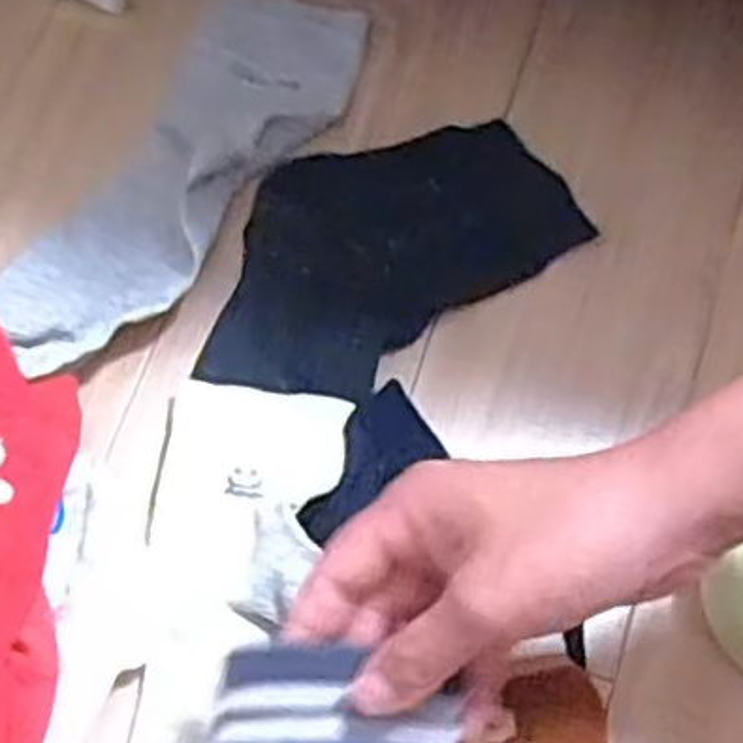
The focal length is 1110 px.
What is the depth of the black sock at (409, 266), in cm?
54.0
